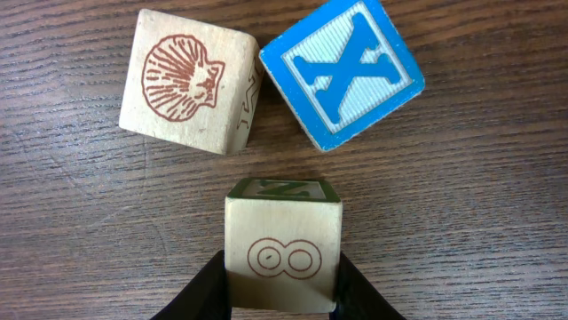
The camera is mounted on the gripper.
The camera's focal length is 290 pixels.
Q1. Would nudging the blue cube at pixel [342, 67] rightward in the camera's view give it more room from the red-brown shell drawing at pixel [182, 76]?
A1. yes

Q2. Would choosing the circle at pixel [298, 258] be an error if the request was for whichever of the circle and the red-brown shell drawing is further right in the image?
A2. no

Q3. In a smallest-to-largest lineup, would putting the red-brown shell drawing before the circle be a mistake?
A3. yes

